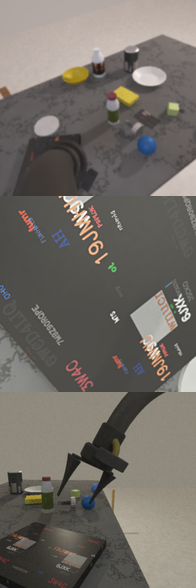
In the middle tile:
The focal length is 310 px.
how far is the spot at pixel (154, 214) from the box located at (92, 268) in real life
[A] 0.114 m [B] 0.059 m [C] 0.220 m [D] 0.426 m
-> [B] 0.059 m
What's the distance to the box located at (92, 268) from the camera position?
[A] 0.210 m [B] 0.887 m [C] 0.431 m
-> [A] 0.210 m
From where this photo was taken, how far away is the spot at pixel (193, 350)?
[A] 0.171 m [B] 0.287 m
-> [B] 0.287 m
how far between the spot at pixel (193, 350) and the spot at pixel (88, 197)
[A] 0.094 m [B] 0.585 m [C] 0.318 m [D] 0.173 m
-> [D] 0.173 m
